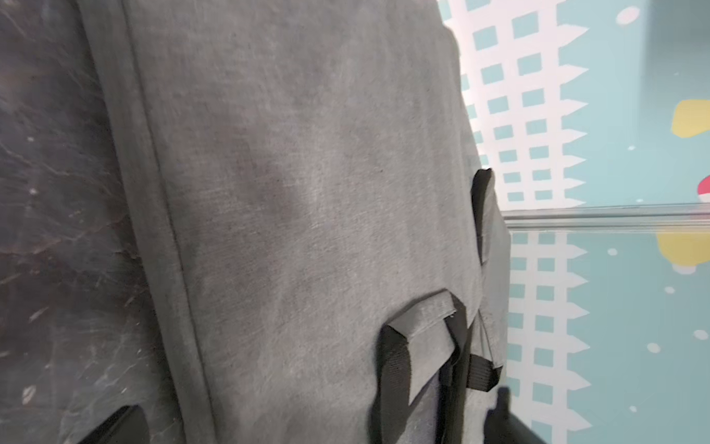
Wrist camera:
the point at (x=702, y=27) observed depth: 49.1 centimetres
est. distance the point at (x=152, y=160) to the point at (x=244, y=119): 3.8 centimetres
camera range to the point at (x=244, y=119): 12.5 centimetres
the point at (x=568, y=148) depth estimate: 67.9 centimetres
dist the point at (x=104, y=226) to the point at (x=568, y=148): 73.9 centimetres
the point at (x=668, y=333) z distance from camera: 64.3 centimetres
